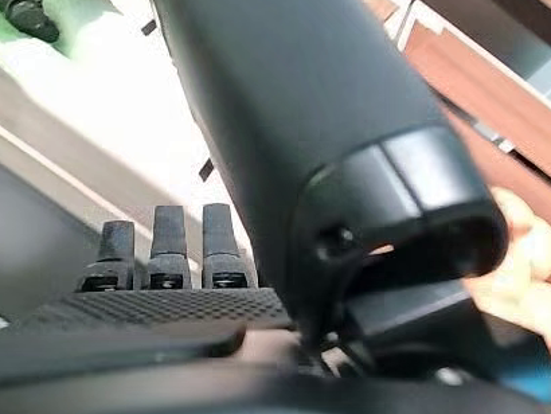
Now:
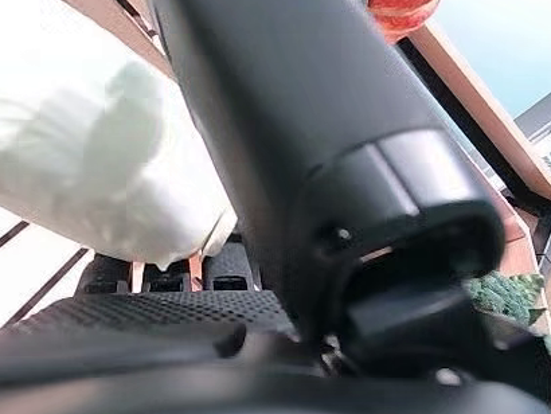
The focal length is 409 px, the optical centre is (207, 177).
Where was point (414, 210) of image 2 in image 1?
on the gripper
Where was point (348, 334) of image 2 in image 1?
on the gripper
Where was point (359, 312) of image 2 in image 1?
on the gripper
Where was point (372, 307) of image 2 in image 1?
on the gripper
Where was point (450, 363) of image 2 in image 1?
on the gripper
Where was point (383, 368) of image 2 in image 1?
on the gripper
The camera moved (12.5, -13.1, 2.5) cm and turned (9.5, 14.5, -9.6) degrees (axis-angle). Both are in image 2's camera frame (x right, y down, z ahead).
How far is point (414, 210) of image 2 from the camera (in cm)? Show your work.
Match in image 1: it moves with the camera, so can't triangulate
Depth by eye ≈ 5.0 cm
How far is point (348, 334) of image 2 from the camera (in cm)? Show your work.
Match in image 1: it moves with the camera, so can't triangulate
Depth by eye ≈ 6.0 cm
